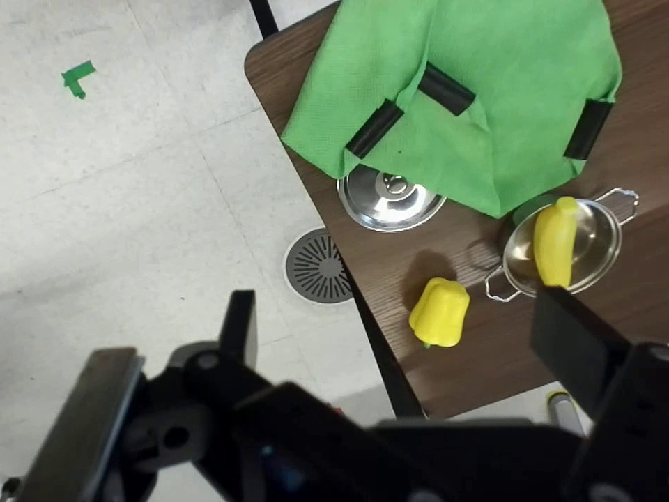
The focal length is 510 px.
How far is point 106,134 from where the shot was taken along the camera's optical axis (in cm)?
108.2

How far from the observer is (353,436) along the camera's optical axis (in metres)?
0.08

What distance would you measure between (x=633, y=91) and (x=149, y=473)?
1.490ft

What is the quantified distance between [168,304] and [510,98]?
1090mm

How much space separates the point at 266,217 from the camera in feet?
3.92

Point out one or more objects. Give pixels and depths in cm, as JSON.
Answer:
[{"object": "pot", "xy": [596, 240], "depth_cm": 48.1}, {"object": "shiny round metal lid", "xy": [380, 212], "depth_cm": 46.0}]

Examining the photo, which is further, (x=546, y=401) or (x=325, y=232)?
(x=546, y=401)

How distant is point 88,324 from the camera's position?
132.6cm

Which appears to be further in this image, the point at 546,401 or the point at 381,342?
the point at 546,401

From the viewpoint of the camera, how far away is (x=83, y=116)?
3.484 ft

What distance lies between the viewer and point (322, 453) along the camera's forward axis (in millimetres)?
79

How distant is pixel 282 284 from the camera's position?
129.6 centimetres

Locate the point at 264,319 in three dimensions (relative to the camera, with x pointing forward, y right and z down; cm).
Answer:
(135.1, -18.7, 18.3)

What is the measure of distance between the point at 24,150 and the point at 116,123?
22.2 cm

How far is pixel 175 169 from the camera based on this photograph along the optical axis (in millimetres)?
1128

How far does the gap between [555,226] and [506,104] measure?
11.2 cm

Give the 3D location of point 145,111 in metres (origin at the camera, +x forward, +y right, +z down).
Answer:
(1.063, -0.399, -0.294)

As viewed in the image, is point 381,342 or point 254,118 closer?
point 381,342
